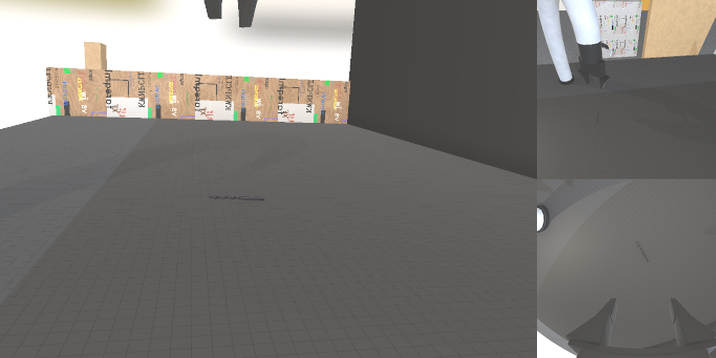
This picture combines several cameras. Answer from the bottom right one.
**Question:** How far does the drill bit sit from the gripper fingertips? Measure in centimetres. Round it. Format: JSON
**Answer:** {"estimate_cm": 20}

